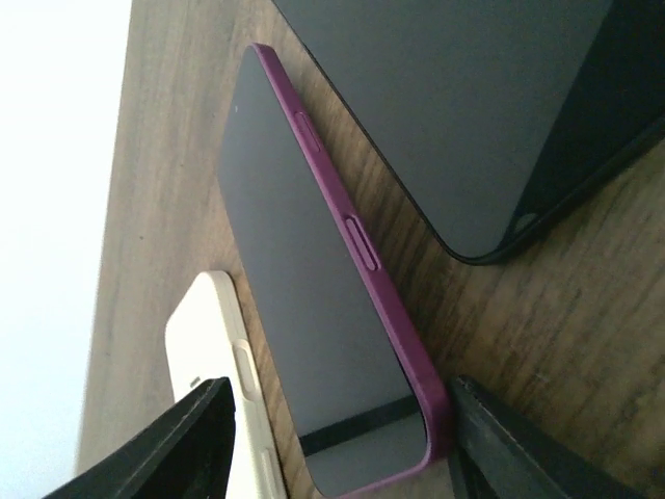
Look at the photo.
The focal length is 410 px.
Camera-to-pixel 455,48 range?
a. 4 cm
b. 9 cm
b.
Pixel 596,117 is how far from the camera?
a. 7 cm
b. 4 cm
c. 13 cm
a.
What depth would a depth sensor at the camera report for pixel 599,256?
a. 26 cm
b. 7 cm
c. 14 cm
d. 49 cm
b.
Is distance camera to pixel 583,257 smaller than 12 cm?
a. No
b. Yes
b.
